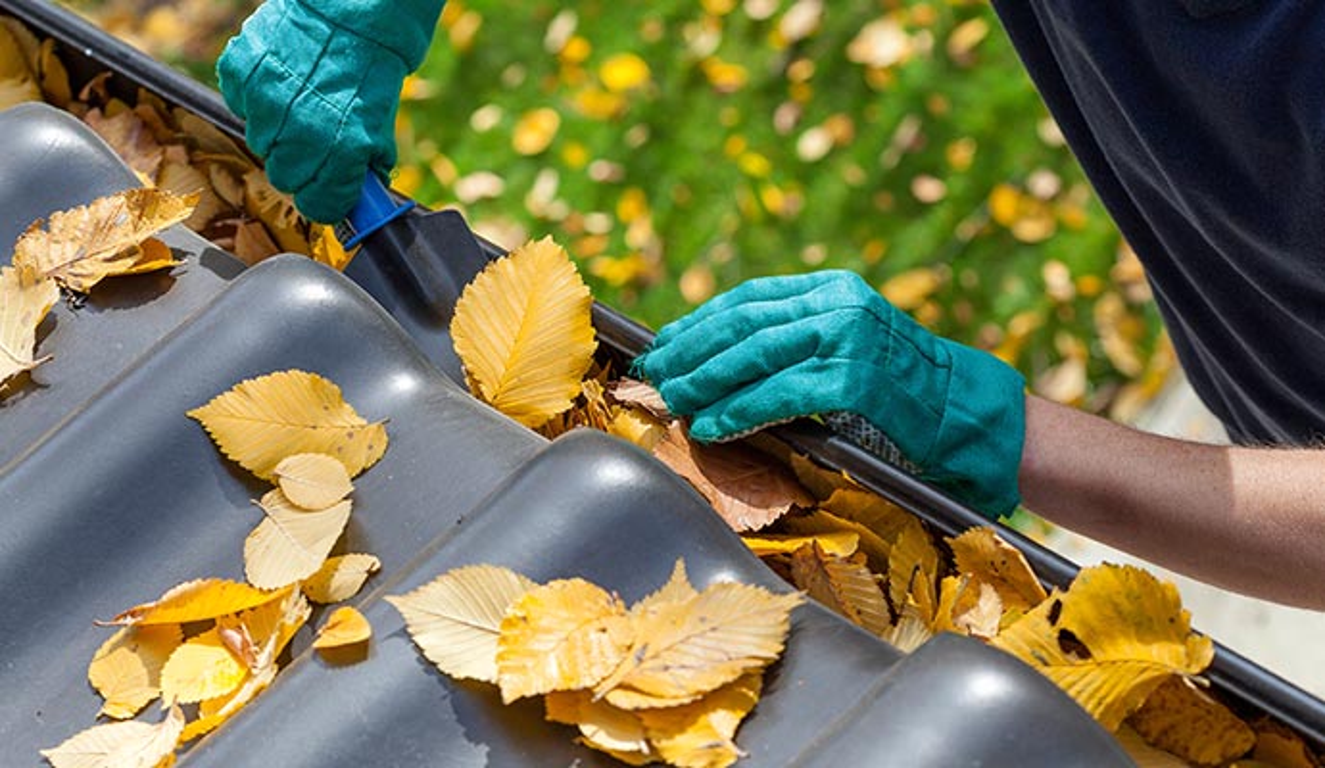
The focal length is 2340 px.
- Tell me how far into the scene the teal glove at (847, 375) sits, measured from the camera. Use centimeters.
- 125.9 cm
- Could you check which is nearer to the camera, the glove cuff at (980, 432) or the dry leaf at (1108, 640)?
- the dry leaf
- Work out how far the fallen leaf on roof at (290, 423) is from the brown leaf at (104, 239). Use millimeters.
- 179 mm
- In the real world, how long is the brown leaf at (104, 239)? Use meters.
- 0.104 m
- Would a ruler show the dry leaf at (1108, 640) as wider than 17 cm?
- no
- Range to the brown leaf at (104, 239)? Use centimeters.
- 126.4 cm
